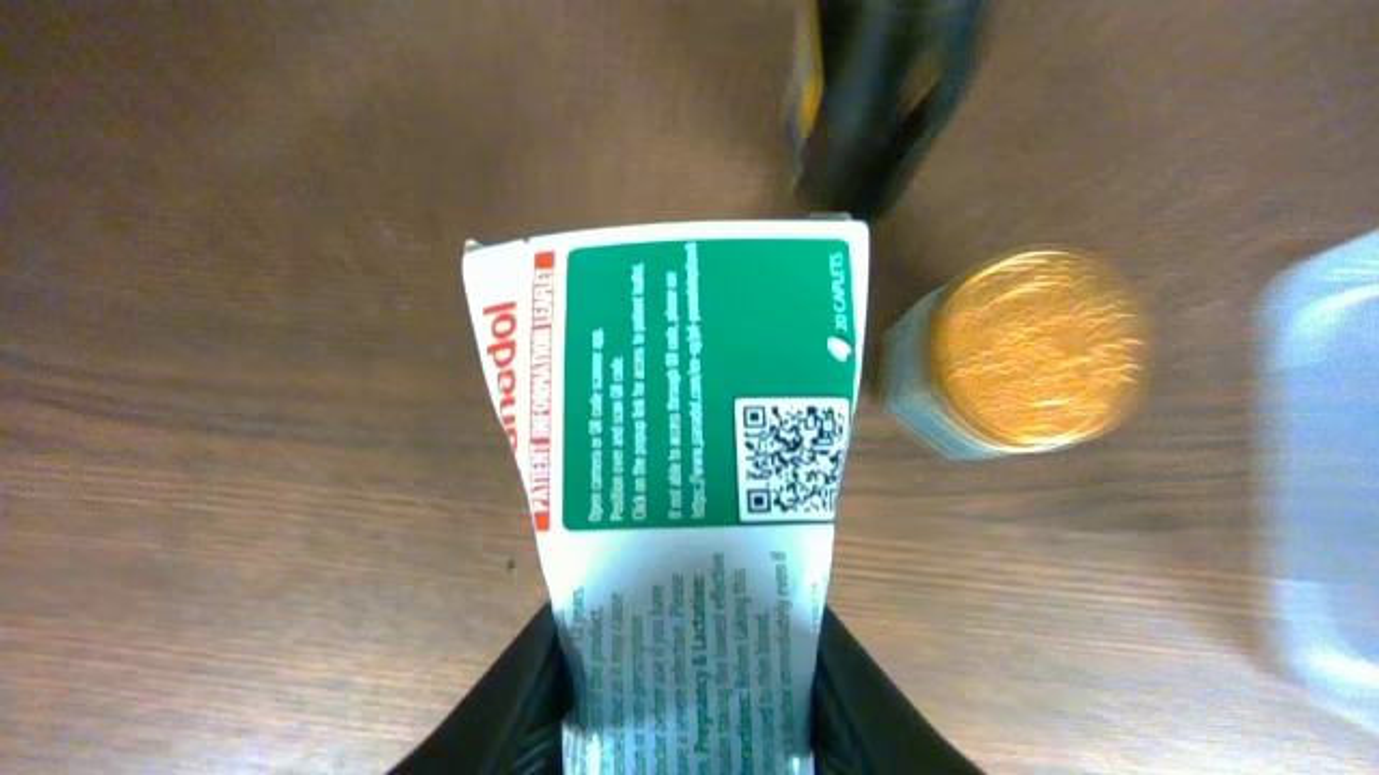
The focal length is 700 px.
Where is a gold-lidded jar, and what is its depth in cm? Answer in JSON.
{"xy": [1018, 347], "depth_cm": 13.5}
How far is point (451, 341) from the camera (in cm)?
19.9
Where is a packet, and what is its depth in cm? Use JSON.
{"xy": [669, 332], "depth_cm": 8.3}
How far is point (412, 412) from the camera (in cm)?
19.8
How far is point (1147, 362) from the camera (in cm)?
18.3
